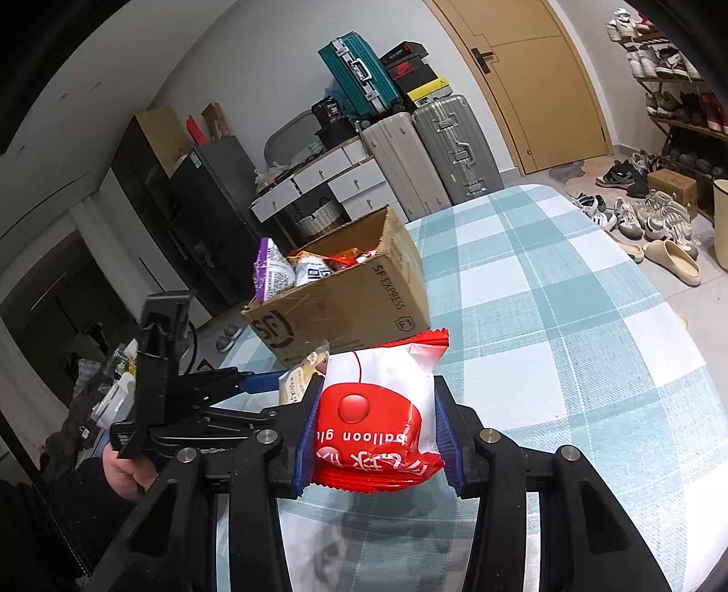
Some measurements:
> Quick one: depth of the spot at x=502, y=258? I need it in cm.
34.5cm or so.
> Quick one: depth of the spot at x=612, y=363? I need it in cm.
16.4cm or so.
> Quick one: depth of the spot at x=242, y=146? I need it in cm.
202.7cm or so.
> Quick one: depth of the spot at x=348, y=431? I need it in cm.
9.3cm or so.
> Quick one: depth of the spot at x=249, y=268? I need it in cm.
231.7cm or so.
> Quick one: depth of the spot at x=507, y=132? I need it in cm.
170.7cm or so.
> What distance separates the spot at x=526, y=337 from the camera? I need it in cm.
I'd say 23.4cm.
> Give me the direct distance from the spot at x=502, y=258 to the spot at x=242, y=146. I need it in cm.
My estimate is 265.9cm.
